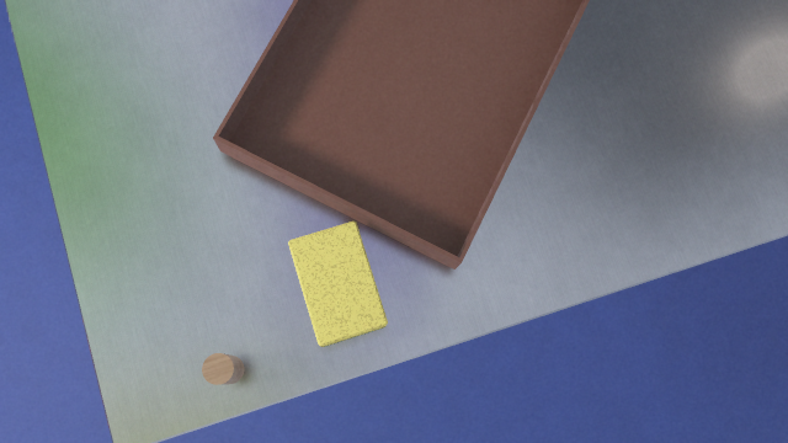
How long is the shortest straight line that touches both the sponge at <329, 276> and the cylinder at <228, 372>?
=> roughly 3.2 inches
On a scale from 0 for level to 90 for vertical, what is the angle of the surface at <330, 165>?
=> roughly 0 degrees
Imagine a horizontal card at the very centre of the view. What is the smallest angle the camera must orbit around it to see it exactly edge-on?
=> roughly 78 degrees
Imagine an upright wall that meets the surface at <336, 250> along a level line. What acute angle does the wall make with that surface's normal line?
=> roughly 0 degrees
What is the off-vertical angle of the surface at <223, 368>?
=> roughly 90 degrees
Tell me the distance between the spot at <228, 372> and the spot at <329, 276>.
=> roughly 5.5 inches
